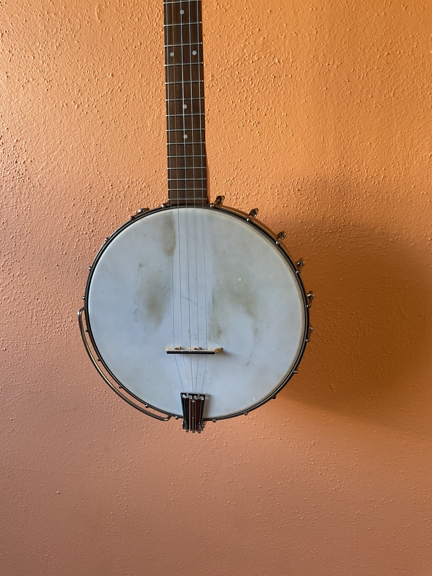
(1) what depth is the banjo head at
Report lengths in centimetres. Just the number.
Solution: 69.7
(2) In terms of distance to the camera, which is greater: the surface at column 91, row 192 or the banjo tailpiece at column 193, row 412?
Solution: surface at column 91, row 192
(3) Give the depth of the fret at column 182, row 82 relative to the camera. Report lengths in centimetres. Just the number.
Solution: 65.6
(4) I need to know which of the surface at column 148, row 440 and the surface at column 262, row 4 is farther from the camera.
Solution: surface at column 148, row 440
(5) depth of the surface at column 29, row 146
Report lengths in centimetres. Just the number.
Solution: 86.0
